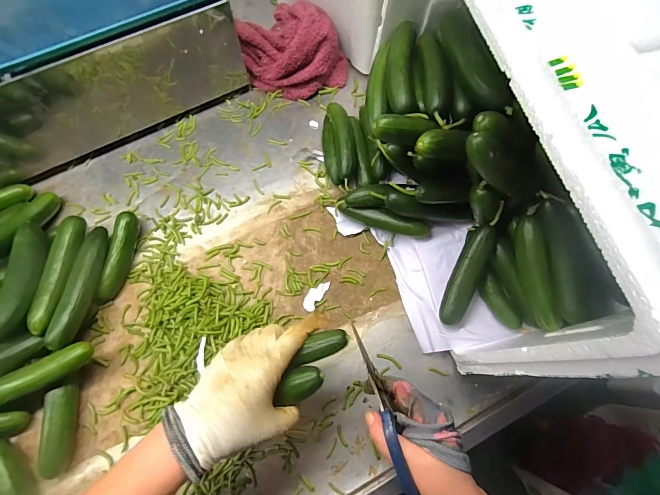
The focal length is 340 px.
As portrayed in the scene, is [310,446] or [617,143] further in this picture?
[310,446]

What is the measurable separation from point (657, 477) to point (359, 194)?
1.162 meters

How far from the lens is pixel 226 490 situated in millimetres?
380

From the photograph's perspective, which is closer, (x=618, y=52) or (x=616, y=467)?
(x=618, y=52)

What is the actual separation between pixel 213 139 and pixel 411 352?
1.444 feet

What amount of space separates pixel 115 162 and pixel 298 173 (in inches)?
11.07

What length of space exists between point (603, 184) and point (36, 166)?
67.5 cm

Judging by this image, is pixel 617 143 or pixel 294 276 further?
pixel 294 276

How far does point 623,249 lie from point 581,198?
36 millimetres

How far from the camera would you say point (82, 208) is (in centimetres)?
49.6

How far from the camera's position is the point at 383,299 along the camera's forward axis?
0.461 m

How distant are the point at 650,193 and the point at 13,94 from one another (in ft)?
2.620

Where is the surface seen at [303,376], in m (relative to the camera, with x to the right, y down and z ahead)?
(-0.024, 0.117, 0.307)

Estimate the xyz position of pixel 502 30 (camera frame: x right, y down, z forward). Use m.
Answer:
(0.120, -0.151, 0.234)

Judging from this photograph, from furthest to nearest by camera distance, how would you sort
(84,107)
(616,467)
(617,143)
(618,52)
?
1. (616,467)
2. (84,107)
3. (618,52)
4. (617,143)

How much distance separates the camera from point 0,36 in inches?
15.01

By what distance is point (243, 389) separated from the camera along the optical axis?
28.2cm

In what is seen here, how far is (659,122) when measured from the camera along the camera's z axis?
0.198 meters

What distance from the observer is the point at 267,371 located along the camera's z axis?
0.291m

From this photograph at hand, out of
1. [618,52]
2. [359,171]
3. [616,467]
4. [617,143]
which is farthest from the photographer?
[616,467]

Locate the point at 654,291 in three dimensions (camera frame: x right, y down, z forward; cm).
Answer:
(16.5, 2.2, 17.0)

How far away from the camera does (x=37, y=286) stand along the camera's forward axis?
1.306ft

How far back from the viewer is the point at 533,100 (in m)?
0.219
